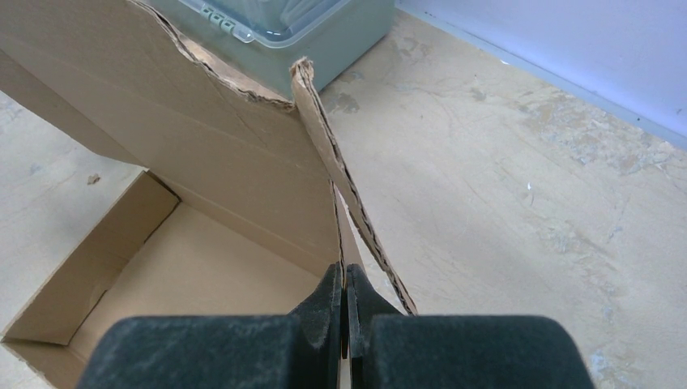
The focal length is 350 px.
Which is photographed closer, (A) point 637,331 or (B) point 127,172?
(A) point 637,331

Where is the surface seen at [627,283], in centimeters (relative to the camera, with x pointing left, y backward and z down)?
(-25.5, -31.8, 7.8)

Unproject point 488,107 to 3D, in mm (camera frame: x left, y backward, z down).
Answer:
(-170, -428, -111)

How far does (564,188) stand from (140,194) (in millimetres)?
441

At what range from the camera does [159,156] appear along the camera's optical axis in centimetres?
27.8

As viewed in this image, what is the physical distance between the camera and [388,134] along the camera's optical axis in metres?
0.423

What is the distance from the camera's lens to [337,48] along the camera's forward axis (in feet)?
1.388

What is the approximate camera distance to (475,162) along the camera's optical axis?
39.3 centimetres

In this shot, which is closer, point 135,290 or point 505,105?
point 135,290

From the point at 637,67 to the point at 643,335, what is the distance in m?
0.291

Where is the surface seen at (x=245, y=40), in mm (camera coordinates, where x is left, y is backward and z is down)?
(108, -362, -163)

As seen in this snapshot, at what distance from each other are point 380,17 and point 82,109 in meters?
0.351

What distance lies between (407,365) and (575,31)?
1.666 ft

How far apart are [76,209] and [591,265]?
56.8 centimetres

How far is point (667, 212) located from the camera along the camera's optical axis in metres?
0.345

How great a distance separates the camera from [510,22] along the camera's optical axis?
46.2 cm

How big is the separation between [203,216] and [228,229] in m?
0.036

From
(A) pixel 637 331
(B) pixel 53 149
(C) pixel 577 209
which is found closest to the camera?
(A) pixel 637 331

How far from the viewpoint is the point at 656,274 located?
0.319 metres

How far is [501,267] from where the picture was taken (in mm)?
337

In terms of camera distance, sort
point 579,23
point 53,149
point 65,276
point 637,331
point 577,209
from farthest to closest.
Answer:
point 53,149 > point 579,23 > point 577,209 > point 65,276 > point 637,331

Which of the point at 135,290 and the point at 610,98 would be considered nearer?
the point at 135,290

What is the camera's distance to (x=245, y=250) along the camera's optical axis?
0.366m
